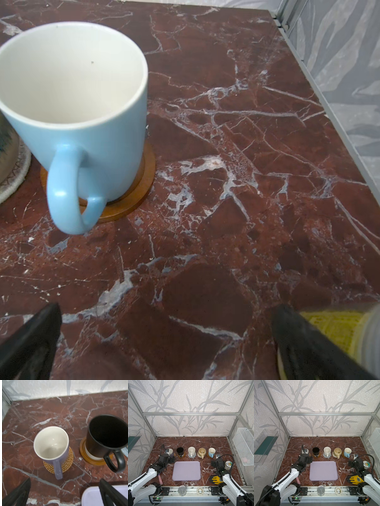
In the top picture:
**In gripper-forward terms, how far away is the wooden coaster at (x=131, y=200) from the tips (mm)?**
111 mm

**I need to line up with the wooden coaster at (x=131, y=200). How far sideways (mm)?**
left: 28 mm

